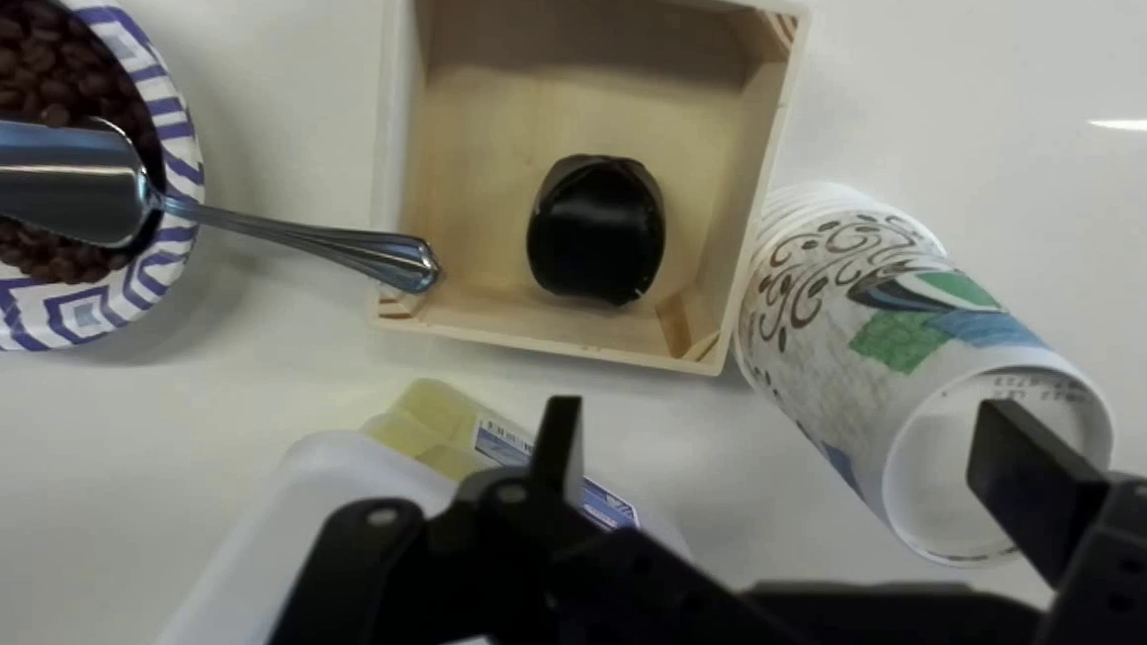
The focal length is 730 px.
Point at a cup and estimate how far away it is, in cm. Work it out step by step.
Position in the image: (876, 340)
Edges: (822, 453), (980, 286)
Apparent size = sqrt((980 - 822)**2 + (453 - 286)**2) = 230 px
True size ~ 6.4 cm
Distance from the camera = focal length * true size / apparent size = 730 * 6.4 / 230 = 20.3 cm
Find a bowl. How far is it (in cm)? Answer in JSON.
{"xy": [59, 316], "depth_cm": 27.9}
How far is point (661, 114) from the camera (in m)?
0.299
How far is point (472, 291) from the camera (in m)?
0.300
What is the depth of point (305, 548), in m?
0.222
